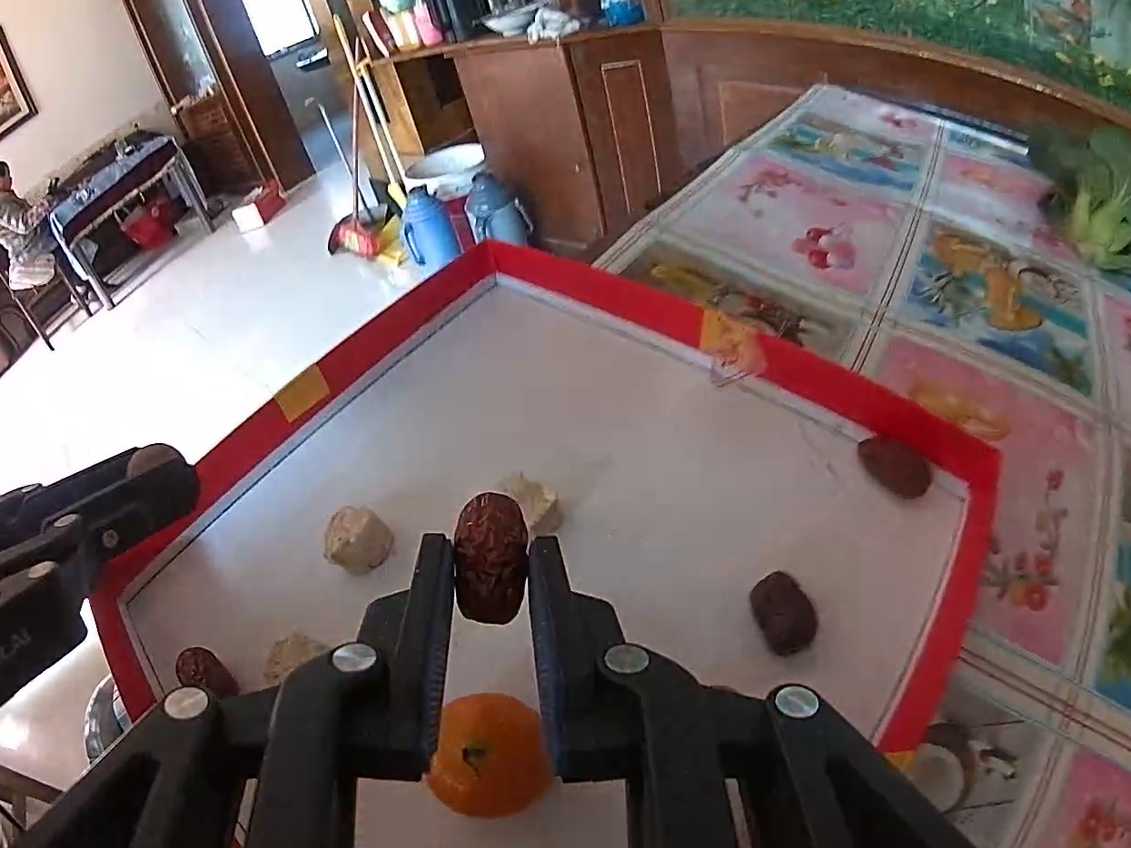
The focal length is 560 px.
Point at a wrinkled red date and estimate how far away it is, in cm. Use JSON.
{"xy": [490, 558], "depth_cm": 11.6}
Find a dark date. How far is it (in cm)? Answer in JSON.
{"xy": [784, 611], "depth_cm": 13.7}
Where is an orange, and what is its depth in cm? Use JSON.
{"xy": [490, 757], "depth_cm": 11.5}
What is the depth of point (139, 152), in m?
2.767
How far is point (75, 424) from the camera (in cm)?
195.4
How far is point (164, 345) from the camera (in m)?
2.175
